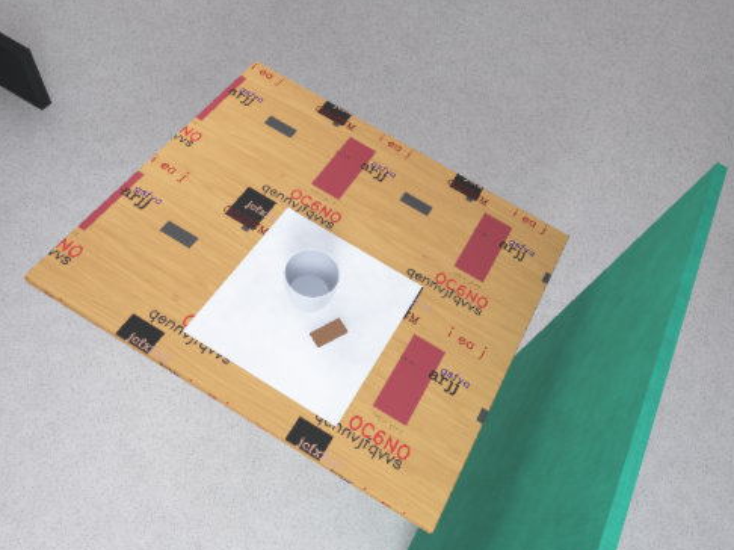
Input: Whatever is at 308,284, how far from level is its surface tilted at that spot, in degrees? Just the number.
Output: 0
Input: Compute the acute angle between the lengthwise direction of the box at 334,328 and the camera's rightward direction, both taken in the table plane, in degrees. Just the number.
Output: 33
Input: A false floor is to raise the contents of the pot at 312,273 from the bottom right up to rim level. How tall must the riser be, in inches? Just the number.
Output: 3
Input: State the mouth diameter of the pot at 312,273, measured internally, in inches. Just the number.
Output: 4
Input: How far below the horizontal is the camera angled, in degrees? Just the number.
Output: 60
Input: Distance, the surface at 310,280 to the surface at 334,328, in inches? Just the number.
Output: 4
